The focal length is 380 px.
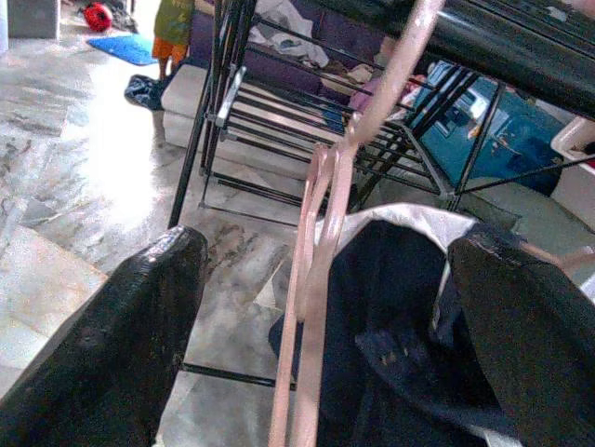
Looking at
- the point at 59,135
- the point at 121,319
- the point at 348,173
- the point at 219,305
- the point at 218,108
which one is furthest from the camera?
the point at 59,135

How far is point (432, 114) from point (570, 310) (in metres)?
1.097

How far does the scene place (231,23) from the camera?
0.688 meters

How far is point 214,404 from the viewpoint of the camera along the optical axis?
81.1cm

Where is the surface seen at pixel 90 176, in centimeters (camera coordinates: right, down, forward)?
(-68.8, -14.7, 122.6)

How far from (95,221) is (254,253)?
481 millimetres

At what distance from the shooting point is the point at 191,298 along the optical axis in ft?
0.294

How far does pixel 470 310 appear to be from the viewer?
3.62 inches

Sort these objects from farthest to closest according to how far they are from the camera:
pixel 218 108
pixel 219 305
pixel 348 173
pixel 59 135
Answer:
pixel 59 135 → pixel 219 305 → pixel 218 108 → pixel 348 173

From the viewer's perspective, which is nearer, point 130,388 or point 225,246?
point 130,388

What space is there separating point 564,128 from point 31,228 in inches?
53.22

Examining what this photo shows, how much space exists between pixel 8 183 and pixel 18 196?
61 millimetres

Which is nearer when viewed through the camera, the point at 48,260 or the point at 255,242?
the point at 48,260

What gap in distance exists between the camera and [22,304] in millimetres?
837

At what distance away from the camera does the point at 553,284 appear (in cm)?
6.9

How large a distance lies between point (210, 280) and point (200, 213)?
0.965ft

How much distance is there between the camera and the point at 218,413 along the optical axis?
2.622 ft

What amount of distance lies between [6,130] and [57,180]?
29.9 cm

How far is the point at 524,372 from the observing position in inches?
2.86

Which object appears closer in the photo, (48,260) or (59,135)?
(48,260)

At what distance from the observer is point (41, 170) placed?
3.821 feet

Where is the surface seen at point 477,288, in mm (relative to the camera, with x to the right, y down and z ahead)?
(42, 16, 89)

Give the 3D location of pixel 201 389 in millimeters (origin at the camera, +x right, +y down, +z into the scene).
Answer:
(-217, 373, 826)
